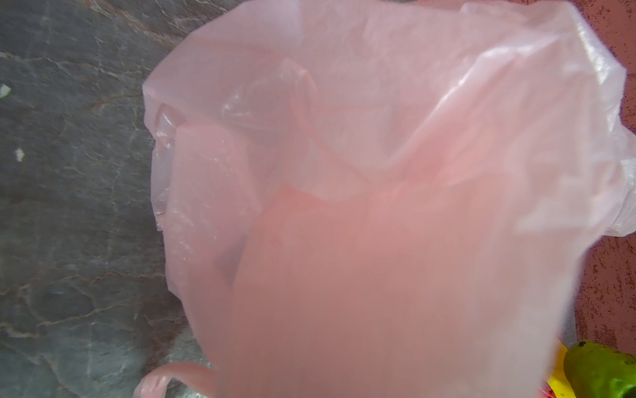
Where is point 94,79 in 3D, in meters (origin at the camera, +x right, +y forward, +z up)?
(-0.123, 0.123, 0.061)

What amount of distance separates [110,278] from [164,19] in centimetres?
15.2

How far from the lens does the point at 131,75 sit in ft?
0.435

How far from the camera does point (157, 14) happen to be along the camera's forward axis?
145 millimetres

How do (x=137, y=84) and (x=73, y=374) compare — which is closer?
(x=73, y=374)

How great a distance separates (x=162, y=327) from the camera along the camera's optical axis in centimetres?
12.3

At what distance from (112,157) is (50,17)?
0.074 meters

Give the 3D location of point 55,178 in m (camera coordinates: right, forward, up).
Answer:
(-0.129, 0.110, 0.009)

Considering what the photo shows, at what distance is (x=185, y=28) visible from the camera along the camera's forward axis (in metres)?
0.152

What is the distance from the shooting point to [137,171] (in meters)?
0.127

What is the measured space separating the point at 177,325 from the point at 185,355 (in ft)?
0.054

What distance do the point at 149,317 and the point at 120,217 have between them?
53 mm

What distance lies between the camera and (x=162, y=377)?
0.374 ft

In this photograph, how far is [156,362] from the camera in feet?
0.393

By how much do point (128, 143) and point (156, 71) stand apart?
0.153 ft

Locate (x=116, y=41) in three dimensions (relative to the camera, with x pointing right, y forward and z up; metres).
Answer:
(-0.117, 0.131, 0.086)

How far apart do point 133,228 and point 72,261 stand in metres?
0.027

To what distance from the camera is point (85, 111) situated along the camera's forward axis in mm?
120

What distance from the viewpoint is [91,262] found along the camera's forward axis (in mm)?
113

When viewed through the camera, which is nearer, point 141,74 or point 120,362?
point 120,362

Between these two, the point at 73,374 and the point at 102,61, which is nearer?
the point at 73,374
